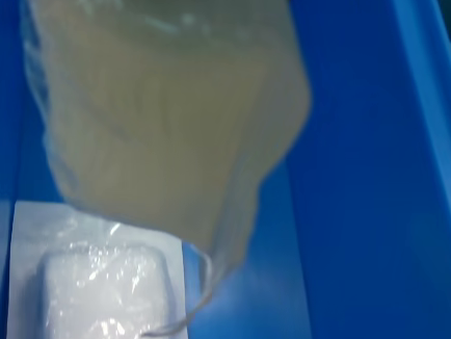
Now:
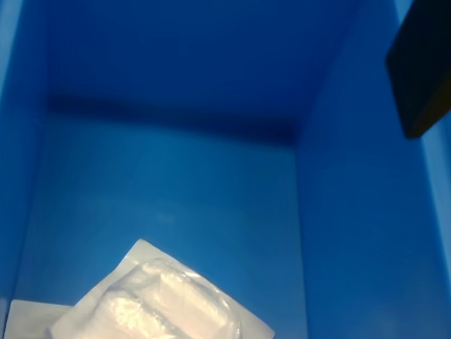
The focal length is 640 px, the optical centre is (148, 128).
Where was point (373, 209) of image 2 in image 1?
[354, 84]
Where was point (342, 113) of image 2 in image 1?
[320, 5]
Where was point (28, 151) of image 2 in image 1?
[19, 59]
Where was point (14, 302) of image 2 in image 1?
[17, 203]
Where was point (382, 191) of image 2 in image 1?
[363, 65]
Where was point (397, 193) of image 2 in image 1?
[377, 62]
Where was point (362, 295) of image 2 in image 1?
[347, 166]
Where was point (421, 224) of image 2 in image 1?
[401, 82]
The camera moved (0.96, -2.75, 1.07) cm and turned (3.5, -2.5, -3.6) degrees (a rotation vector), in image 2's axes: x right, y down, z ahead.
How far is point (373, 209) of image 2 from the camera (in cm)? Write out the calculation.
Match in image 1: (354, 84)
Lens distortion: small
Without the rotation = (354, 84) rotated by (-3.5, 2.5, 3.6) degrees = (386, 137)
Disparity in y = 137 - 209 = -72 px
Pixels from centre = 137 - 128 = 9 px
Depth = (focal length * move down - pixels from centre * move ahead) / disparity = (640 * (-2.75) - 9 * 1.07) / (-72) = (-1760 - 9.63) / (-72) = -1769.63 / (-72) = 24.6 cm
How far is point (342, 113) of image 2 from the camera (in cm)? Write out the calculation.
Match in image 1: (320, 5)
Lens distortion: small
Without the rotation = (320, 5) rotated by (-3.5, 2.5, 3.6) degrees = (355, 56)
Disparity in y = 56 - 113 = -57 px
Pixels from centre = 56 - 128 = -72 px
Depth = (focal length * move down - pixels from centre * move ahead) / disparity = (640 * (-2.75) - (-72) * 1.07) / (-57) = (-1760 - (-77.04)) / (-57) = -1682.96 / (-57) = 29.5 cm
